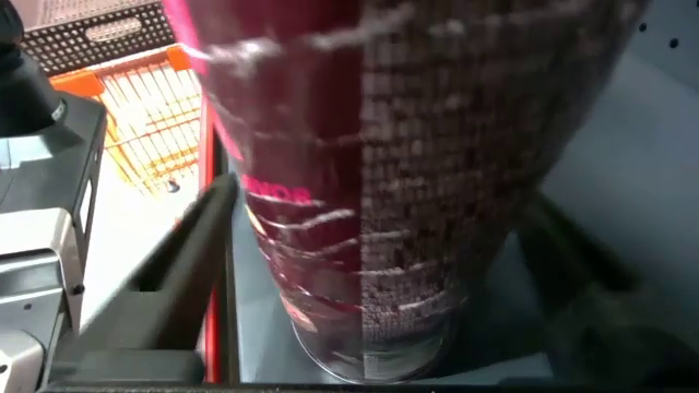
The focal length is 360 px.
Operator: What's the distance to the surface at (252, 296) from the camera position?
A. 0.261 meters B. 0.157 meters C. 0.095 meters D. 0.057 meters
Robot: B
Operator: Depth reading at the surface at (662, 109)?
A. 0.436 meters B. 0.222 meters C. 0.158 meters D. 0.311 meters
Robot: B
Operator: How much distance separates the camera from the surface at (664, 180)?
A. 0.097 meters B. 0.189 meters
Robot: B
